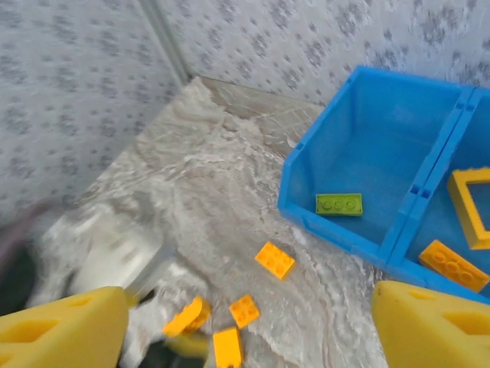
Would the orange six-stud brick at (275, 259) be close enough for the gripper fingertips to reach if they can move at most 80 centimetres in a straight line?
a) No
b) Yes
=> b
what side of the green brick at (339, 204) is the gripper on, horizontally speaking, in this image?
a) left
b) right
=> a
